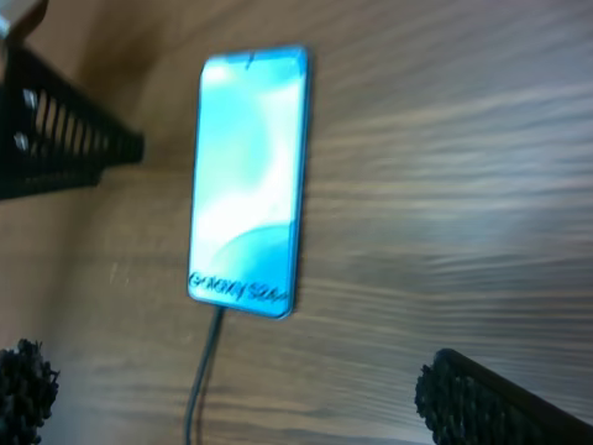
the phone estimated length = 16.0 cm
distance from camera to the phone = 24.2 cm
